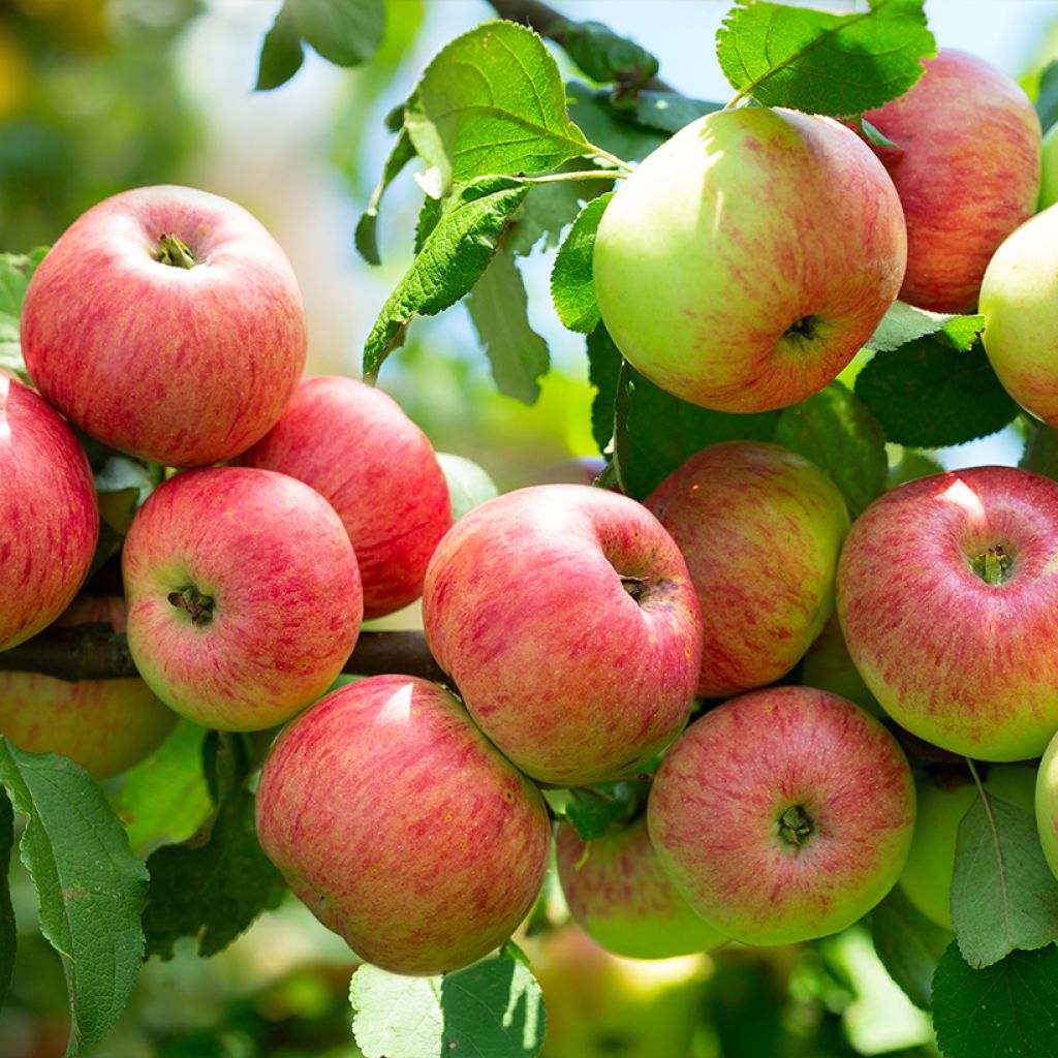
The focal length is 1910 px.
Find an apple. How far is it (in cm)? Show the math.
Pixel: (750, 257)
Edge pixels: (625, 356), (875, 158)
Size in pixels = √((875 − 625)² + (356 − 158)²) = 319 px
Physical size ≈ 7.2 cm
Depth = focal length × physical size ÷ size in pixels = 1910 × 7.2 ÷ 319 = 43.1 cm
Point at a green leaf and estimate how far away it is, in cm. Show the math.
Pixel: (446, 261)
Edge pixels: (364, 376), (510, 179)
Size in pixels = √((510 − 364)² + (376 − 179)²) = 245 px
Physical size ≈ 5.7 cm
Depth = focal length × physical size ÷ size in pixels = 1910 × 5.7 ÷ 245 = 44.4 cm
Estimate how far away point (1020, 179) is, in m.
0.50
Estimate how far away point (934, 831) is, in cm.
49.0
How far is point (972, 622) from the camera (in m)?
0.44
